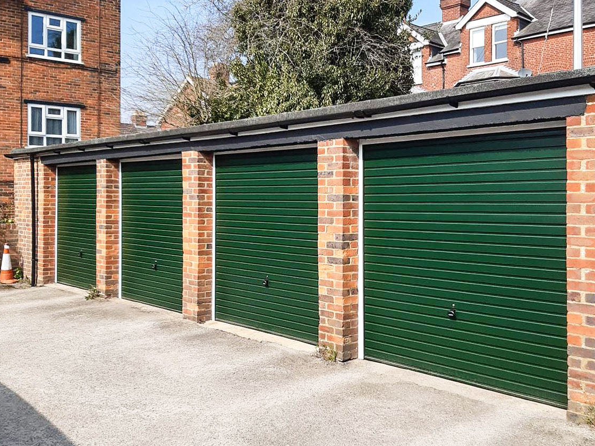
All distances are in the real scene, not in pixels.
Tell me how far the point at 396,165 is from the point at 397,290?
1399mm

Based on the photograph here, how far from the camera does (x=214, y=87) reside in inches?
840

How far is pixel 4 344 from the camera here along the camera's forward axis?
7.78 m

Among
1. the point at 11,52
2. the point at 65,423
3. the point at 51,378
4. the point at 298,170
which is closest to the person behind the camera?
the point at 65,423

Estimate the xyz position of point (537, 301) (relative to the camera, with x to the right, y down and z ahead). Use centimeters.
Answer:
(221, 72, 533)

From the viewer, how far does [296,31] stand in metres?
17.1

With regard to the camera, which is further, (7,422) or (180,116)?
(180,116)

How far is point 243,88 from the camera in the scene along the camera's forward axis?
1886 centimetres

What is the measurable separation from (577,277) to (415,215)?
1929mm

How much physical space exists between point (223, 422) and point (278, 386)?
986 millimetres

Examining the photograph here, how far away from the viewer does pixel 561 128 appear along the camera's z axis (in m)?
5.12

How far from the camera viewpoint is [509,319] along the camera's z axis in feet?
18.1

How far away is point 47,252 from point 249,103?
26.4ft

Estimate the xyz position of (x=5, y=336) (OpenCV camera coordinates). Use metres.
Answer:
(-4.11, 1.60, 8.25)

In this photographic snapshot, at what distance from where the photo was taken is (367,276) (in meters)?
6.83

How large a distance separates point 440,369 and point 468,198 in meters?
1.81

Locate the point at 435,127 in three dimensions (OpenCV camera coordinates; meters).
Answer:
(1.38, -0.96, 5.82)

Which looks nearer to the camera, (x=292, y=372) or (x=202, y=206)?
(x=292, y=372)

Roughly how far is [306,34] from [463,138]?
40.7 ft

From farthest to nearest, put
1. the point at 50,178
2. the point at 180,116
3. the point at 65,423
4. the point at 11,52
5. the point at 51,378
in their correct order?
the point at 180,116 > the point at 11,52 > the point at 50,178 > the point at 51,378 > the point at 65,423

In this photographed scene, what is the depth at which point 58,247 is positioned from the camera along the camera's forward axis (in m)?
13.0

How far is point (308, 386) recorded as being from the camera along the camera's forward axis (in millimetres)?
5917

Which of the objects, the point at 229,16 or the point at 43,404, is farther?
the point at 229,16
